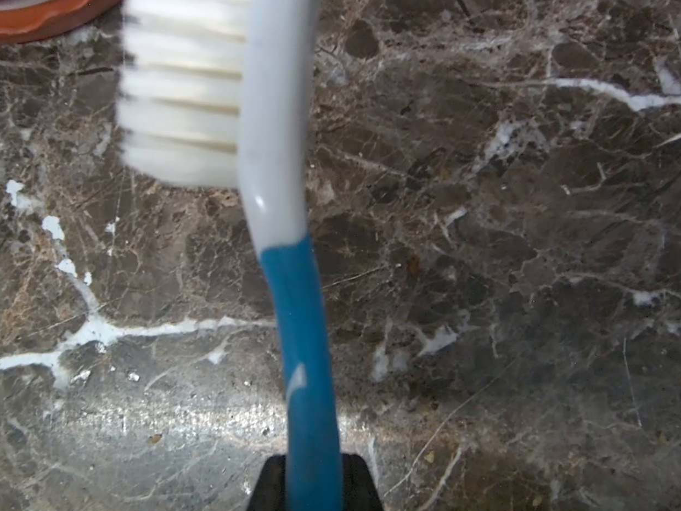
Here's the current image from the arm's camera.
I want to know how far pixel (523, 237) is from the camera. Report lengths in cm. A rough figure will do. ~18cm
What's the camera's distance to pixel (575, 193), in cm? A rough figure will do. ~18cm
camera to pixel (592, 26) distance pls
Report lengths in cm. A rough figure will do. ~18cm
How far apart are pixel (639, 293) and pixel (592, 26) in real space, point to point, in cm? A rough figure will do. ~12cm
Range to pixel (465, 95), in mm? ~178mm
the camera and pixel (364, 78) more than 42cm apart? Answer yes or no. No
